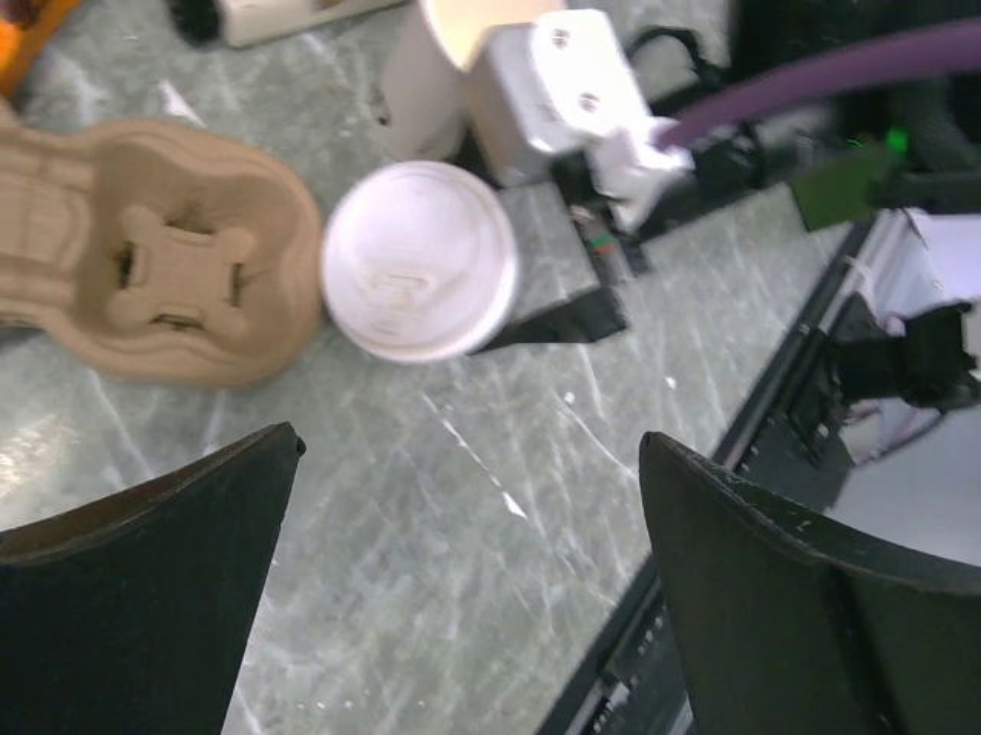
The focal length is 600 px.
(1) Give the depth of the cup seen at (417, 98) relative to the camera. Measure in mm. Format: JSON
Solution: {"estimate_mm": 320}
(2) How far away from the viewer does the white lid seen at (420, 245) sit (mm)? Format: JSON
Solution: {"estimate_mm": 257}
(3) I'm curious how wide the white lid seen at (420, 245) is. Measure in mm. Format: JSON
Solution: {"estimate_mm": 85}
(4) Judging from the image, how far is the cup seen at (417, 98) from the white lid seen at (420, 245) (mm)? Format: JSON
Solution: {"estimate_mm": 113}
